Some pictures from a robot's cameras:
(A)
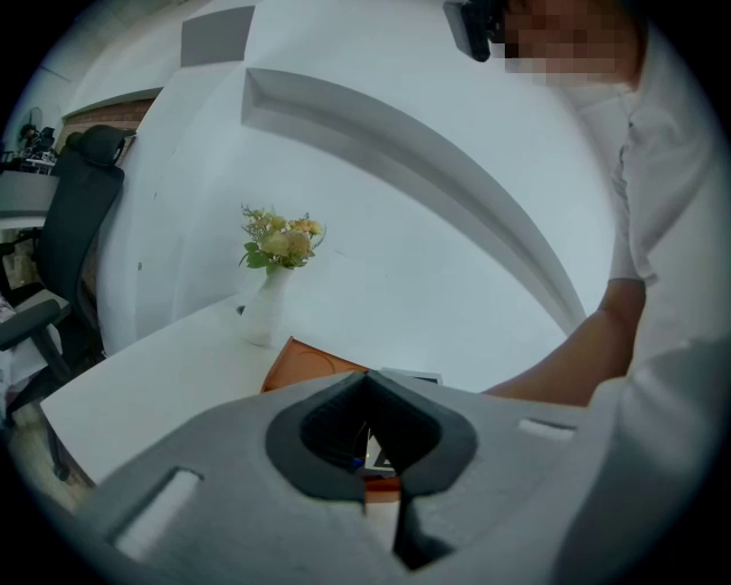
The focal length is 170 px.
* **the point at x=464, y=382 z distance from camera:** 78.9 cm
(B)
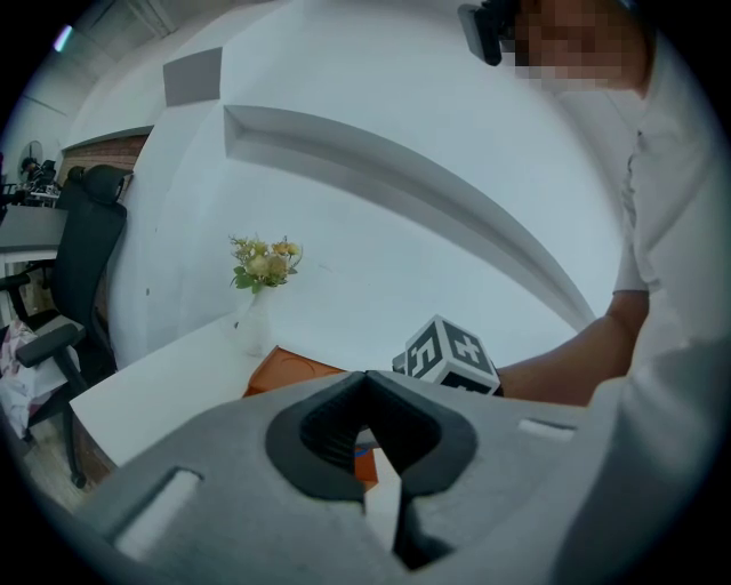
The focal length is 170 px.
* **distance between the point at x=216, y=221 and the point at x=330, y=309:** 59.8 cm
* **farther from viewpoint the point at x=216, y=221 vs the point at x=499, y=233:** The point at x=499, y=233
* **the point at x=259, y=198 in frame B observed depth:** 55.3 cm
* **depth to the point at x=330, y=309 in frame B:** 64.7 cm
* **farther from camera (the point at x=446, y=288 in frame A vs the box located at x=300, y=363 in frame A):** The point at x=446, y=288 in frame A
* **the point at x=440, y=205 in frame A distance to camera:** 58.3 cm
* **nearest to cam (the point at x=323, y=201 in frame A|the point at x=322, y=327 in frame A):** The point at x=323, y=201 in frame A
